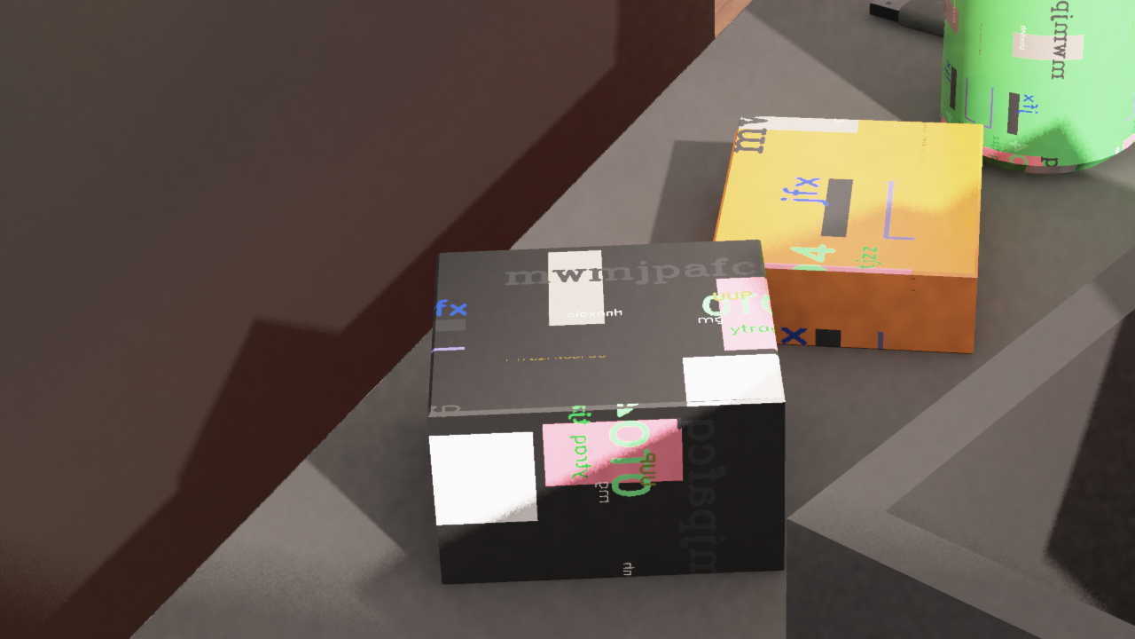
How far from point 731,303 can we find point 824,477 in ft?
0.186

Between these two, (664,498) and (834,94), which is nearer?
(664,498)

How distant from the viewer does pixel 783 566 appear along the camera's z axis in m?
0.620

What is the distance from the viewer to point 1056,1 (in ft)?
2.435

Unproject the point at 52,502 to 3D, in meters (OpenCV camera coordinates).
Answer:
(-0.144, 0.051, 0.709)

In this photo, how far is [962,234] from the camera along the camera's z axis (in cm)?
70.1

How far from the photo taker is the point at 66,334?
0.698 metres

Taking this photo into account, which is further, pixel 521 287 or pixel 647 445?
pixel 521 287

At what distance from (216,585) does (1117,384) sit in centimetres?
23.8

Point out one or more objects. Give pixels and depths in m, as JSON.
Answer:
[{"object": "box", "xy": [606, 413], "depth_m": 0.595}]

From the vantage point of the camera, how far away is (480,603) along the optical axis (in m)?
0.616

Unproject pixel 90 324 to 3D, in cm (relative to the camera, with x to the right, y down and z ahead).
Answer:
(-13.3, 0.1, 70.7)

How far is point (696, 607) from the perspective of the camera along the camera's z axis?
0.611 metres

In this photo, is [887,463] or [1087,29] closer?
[887,463]

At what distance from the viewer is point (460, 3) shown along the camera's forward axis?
86.5 centimetres

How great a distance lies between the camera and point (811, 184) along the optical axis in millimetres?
729

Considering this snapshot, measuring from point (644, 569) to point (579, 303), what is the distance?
0.068 m

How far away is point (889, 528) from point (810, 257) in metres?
0.262
